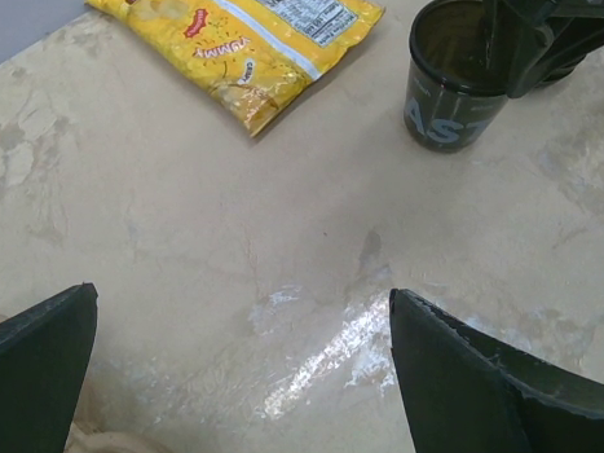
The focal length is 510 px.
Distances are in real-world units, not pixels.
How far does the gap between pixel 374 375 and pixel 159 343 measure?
0.502 ft

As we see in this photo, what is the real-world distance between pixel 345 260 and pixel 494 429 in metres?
0.30

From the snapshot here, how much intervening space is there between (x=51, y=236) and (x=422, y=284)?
292 mm

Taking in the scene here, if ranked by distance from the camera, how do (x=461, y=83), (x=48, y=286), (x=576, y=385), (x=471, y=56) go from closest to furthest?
(x=576, y=385)
(x=461, y=83)
(x=48, y=286)
(x=471, y=56)

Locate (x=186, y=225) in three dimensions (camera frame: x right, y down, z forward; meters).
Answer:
(-0.092, -0.001, 0.396)

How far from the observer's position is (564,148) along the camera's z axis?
0.43m

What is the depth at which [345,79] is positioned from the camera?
0.46 m

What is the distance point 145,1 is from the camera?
1.497ft

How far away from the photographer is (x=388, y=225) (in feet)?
1.31

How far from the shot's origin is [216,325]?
1.194 feet

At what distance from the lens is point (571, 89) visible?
0.46m

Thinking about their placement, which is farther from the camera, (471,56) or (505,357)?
(471,56)

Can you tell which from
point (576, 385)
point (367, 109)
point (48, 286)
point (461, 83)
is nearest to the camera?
point (576, 385)

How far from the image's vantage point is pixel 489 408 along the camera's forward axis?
8.6cm

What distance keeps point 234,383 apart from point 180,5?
338 millimetres

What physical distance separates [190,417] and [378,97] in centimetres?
30.3

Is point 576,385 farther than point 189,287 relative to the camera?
No

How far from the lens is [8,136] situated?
430 millimetres

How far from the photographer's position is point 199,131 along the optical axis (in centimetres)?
43.4

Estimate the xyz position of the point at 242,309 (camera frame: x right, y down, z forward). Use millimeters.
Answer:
(-44, 61, 369)

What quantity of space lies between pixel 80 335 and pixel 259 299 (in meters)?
0.24

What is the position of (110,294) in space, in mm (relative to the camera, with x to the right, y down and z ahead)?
(-145, 51, 372)
